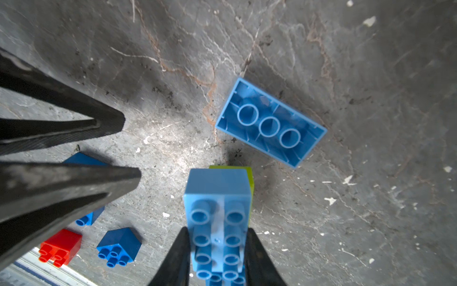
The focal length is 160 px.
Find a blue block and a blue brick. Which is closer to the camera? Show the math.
Blue block: at (256, 118), depth ≈ 10.0 cm
Blue brick: at (218, 196), depth ≈ 8.0 cm
Compare the depths: 8.0 < 10.0
Closer: blue brick
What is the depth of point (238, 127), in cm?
11.1
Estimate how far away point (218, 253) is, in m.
0.093
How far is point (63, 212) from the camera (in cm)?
7.3
